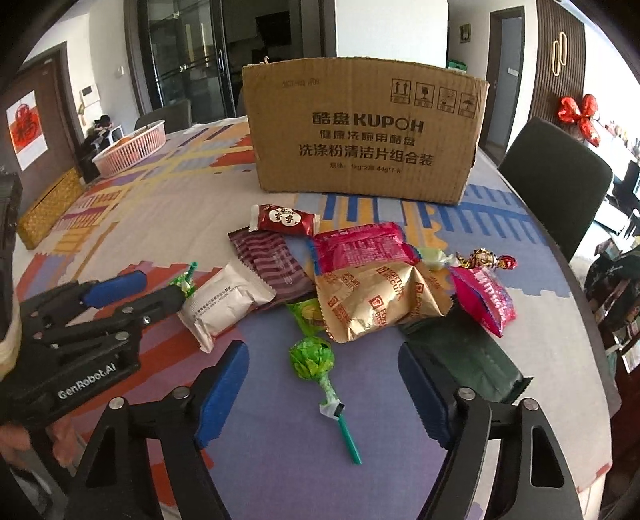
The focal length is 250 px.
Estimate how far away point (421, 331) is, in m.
0.15
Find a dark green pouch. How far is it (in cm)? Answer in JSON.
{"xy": [468, 359], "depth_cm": 12.8}
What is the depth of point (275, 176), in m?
0.25
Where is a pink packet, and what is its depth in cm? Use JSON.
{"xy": [360, 246], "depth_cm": 18.8}
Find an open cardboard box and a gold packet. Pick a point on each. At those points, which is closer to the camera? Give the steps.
Open cardboard box: at (364, 127), depth ≈ 19.8 cm
Gold packet: at (372, 300), depth ≈ 12.9 cm
Depths: 12.9 < 19.8
Closer: gold packet
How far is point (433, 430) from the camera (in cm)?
6.6
